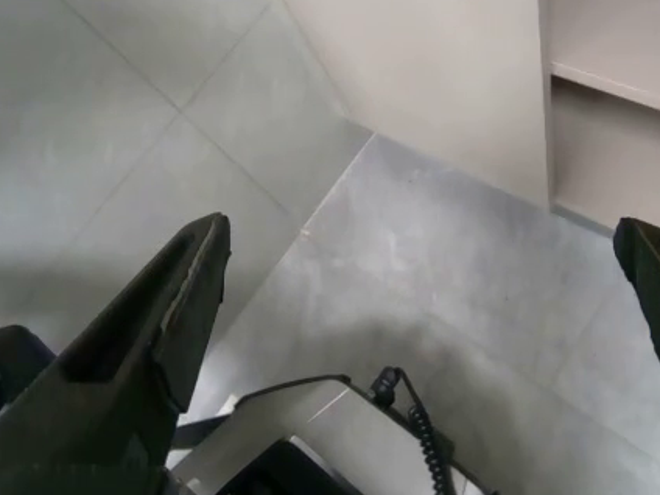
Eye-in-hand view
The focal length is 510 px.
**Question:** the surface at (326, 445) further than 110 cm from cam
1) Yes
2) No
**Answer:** 2

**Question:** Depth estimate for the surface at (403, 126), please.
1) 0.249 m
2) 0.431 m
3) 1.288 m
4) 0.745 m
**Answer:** 4

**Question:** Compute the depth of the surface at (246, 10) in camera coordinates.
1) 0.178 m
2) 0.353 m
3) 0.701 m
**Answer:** 3

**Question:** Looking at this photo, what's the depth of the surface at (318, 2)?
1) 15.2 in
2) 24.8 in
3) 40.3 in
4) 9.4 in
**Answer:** 2

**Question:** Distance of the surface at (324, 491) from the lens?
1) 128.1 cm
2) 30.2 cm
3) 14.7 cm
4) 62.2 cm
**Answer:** 4

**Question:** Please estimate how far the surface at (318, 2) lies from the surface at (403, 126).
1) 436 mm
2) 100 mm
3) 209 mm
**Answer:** 3

